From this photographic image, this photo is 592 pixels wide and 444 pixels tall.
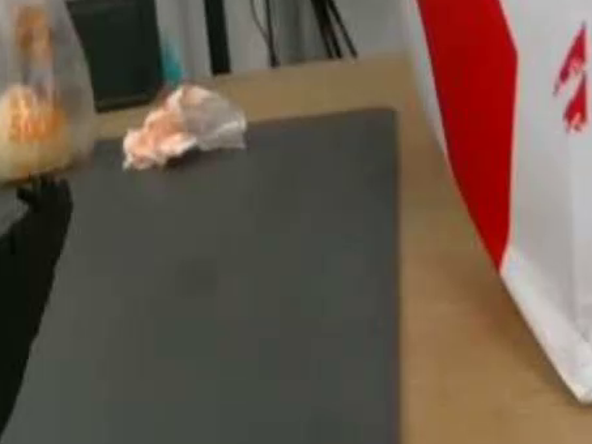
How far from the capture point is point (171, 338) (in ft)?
0.94

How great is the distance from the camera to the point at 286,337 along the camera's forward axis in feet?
0.91

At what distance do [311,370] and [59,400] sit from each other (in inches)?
4.07

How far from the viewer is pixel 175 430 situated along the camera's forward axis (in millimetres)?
234

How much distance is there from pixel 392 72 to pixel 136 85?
0.960ft

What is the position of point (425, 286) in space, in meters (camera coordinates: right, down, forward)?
(0.059, 0.022, 0.294)

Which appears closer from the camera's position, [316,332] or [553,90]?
[553,90]

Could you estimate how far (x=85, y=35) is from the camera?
705 mm

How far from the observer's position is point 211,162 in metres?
0.49

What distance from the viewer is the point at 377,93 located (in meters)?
0.63

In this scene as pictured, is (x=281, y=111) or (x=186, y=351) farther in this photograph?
(x=281, y=111)

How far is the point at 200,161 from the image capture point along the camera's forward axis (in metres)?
0.50

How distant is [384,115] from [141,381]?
1.142 feet

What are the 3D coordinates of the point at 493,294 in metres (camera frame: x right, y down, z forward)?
(0.085, 0.023, 0.278)

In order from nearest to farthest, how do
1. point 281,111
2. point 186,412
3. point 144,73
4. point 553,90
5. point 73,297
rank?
point 553,90 < point 186,412 < point 73,297 < point 281,111 < point 144,73

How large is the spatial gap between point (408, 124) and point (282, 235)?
199mm

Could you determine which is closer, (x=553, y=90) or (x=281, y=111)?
(x=553, y=90)

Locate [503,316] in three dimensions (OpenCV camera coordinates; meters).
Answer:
(0.084, 0.029, 0.261)

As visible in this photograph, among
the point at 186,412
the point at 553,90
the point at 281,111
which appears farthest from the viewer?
the point at 281,111

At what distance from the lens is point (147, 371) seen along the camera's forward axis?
268 mm

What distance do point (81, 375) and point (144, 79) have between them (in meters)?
0.50

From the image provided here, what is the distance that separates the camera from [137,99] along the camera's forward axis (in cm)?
73.1

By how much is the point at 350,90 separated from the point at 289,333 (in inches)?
15.79
